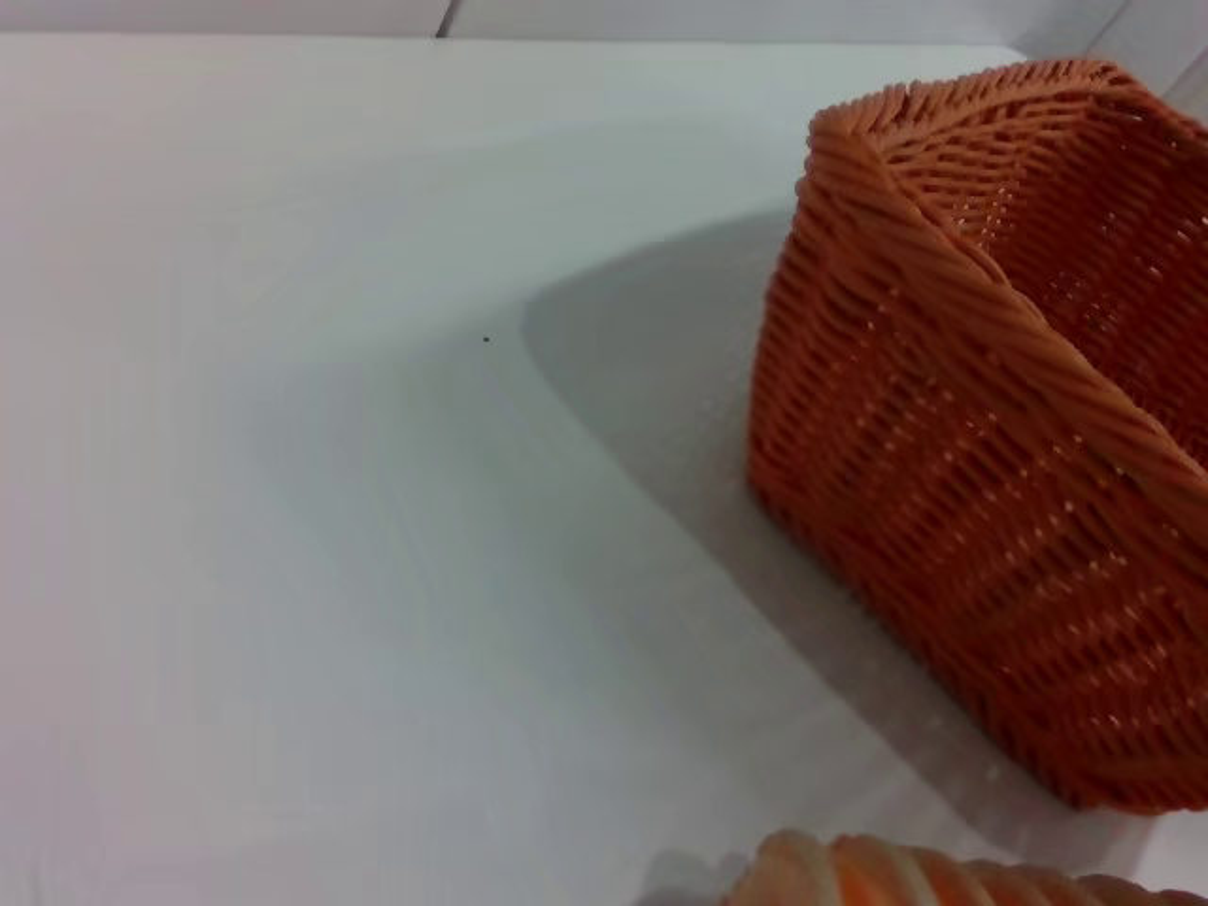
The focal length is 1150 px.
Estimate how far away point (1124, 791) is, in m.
0.259
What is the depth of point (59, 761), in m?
0.172
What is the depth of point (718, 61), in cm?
50.2
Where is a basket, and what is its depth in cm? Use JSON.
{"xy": [982, 474], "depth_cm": 23.8}
